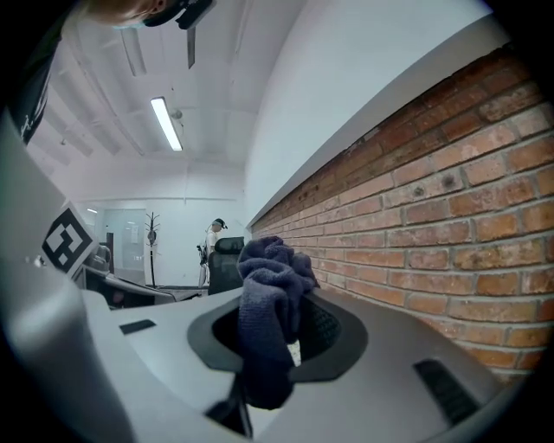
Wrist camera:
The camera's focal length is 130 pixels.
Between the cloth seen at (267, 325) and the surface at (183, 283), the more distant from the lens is the surface at (183, 283).
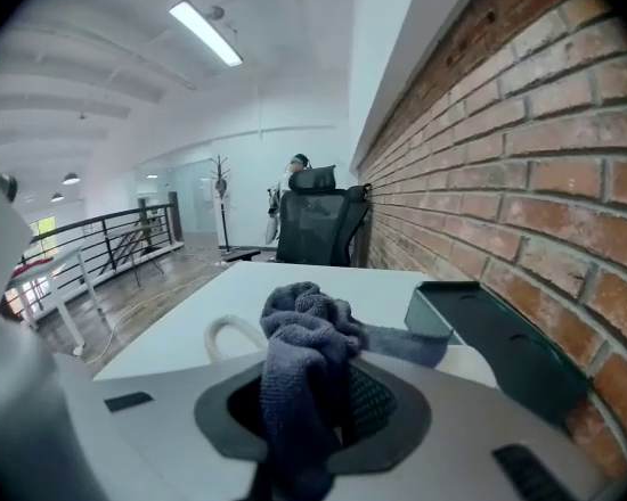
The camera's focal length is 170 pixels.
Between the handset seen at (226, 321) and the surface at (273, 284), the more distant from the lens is the surface at (273, 284).
